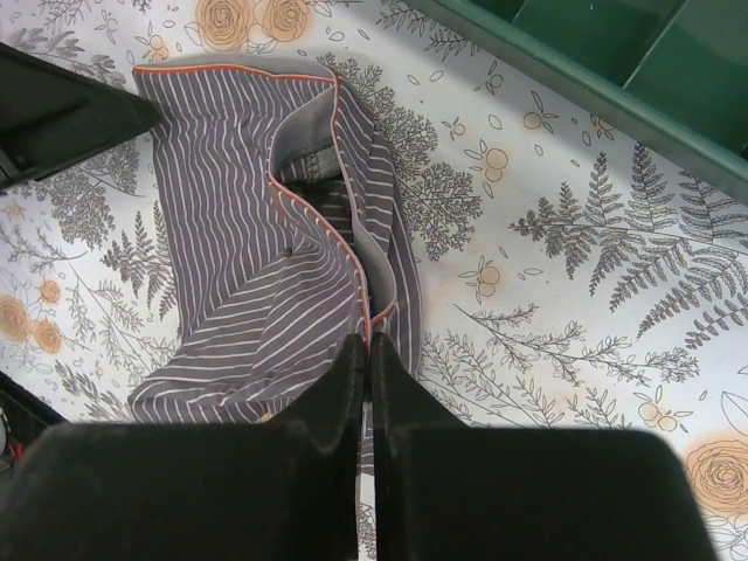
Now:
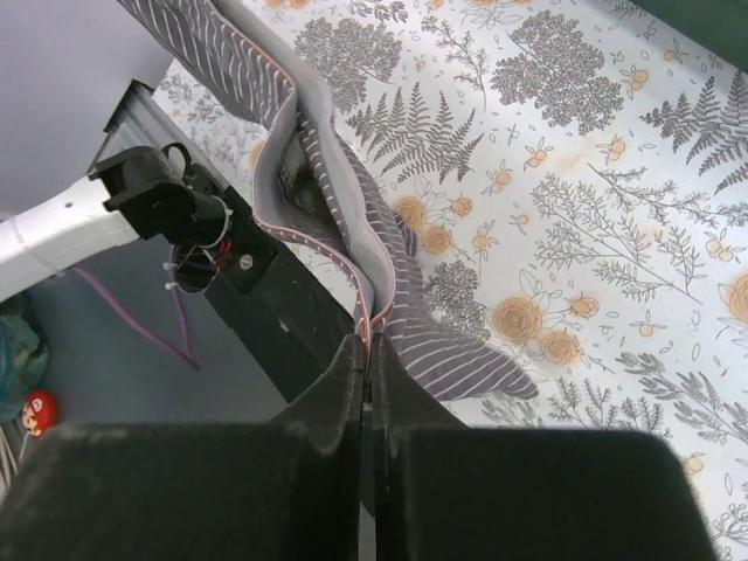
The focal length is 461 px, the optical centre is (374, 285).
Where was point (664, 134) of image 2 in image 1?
[551, 252]
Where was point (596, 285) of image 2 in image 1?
hidden
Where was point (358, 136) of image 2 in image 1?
[126, 281]
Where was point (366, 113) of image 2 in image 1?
[125, 247]
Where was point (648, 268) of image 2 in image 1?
hidden
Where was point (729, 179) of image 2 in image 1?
[655, 314]
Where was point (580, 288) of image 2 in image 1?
hidden
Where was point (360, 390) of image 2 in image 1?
on the gripper
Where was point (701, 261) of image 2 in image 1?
hidden
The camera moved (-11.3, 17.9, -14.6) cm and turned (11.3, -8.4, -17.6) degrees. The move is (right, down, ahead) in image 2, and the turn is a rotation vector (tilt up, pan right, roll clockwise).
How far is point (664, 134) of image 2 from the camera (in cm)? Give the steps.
Match in image 1: (551, 252)
Lens distortion: small
With the camera's turn undone = (551, 252) rotated by (-11.3, 8.4, 17.6) degrees = (624, 414)
Disparity in y = 414 − 134 = 280 px
Pixels from centre = 414 − 285 = 129 px
Depth = (focal length × move down − pixels from centre × move ahead) / disparity = (461 × 17.9 − 129 × (-14.6)) / 280 = (8251.9 − (-1883.4)) / 280 = 10135.3 / 280 = 36.2 cm
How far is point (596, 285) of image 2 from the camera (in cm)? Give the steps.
Match in image 1: hidden, so can't triangulate
Depth ≈ 36.9 cm
